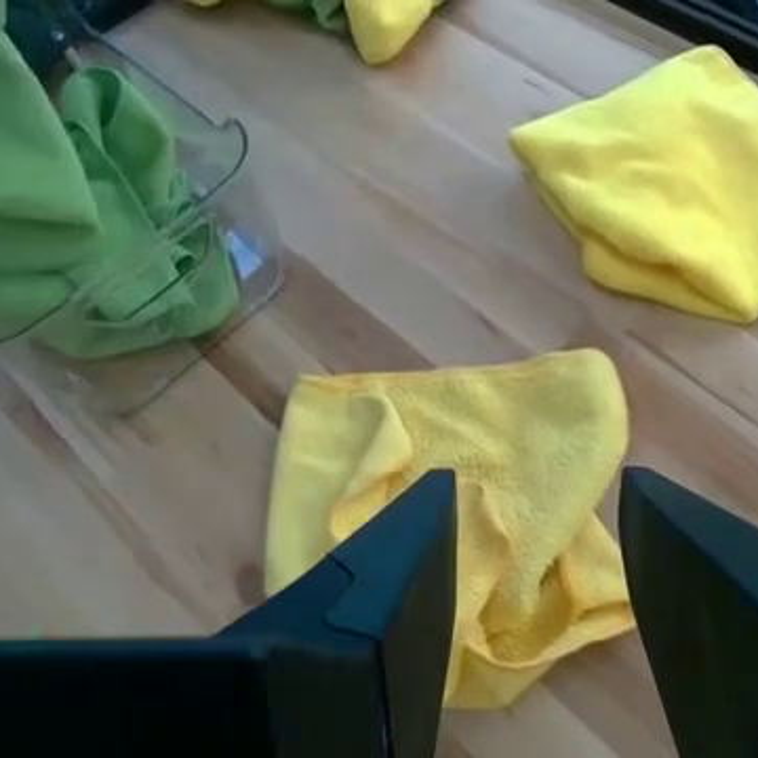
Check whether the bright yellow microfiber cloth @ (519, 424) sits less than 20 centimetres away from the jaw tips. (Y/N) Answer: N
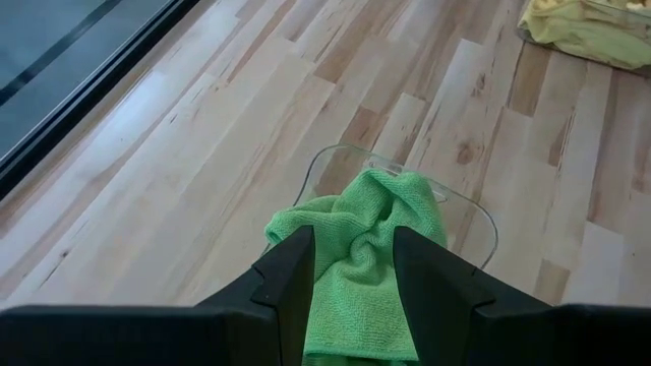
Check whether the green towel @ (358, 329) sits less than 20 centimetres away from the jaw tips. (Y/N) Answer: Y
